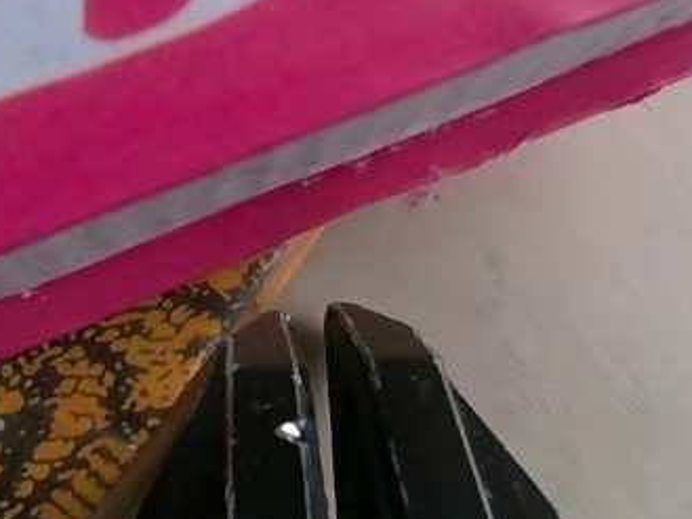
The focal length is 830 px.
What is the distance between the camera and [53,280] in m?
0.077

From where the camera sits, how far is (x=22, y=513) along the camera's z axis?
88 millimetres

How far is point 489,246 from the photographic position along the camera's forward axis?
117 millimetres

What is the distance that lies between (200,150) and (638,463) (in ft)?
0.265

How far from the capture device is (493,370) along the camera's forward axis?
11.3 centimetres

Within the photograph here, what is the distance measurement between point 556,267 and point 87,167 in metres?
0.077

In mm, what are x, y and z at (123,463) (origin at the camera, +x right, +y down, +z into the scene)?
(-25, 23, 92)

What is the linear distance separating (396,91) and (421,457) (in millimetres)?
30

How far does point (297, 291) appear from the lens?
108mm

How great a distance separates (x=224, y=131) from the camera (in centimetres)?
6.2

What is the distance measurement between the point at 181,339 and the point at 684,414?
0.227 feet

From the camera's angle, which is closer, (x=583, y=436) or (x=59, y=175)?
(x=59, y=175)

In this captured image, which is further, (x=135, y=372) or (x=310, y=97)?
(x=135, y=372)

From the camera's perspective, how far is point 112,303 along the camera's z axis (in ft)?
0.280

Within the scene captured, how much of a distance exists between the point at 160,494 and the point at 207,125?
29 mm

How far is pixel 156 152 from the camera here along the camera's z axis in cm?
6.1

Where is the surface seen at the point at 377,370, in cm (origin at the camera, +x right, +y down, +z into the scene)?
(0.3, 1.0, 7.6)

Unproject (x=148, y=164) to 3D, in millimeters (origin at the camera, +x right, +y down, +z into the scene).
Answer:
(-15, -7, 61)

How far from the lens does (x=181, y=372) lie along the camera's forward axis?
97 mm

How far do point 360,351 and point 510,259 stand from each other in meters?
0.044
